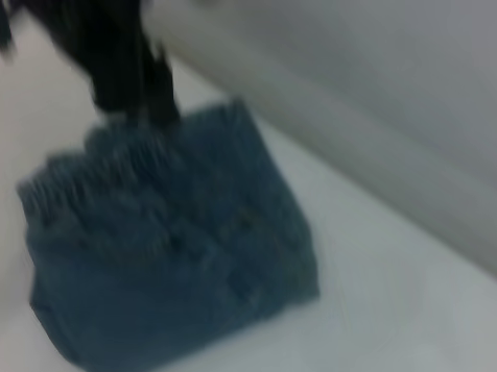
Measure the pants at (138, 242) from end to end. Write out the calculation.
Physical size ≈ 28.8 cm
Edge pixels: (32, 290), (283, 178)
Size in pixels = sqrt((283 - 32)^2 + (290 - 178)^2) = 275 px
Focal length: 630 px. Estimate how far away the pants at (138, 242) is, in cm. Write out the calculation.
Depth = focal length * physical size / size in pixels = 630 * 28.8 / 275 = 66.0 cm
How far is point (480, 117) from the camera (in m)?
0.609
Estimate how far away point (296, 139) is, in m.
0.752
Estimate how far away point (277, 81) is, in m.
0.775
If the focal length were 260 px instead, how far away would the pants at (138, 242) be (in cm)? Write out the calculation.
Depth = focal length * physical size / size in pixels = 260 * 28.8 / 275 = 27.2 cm
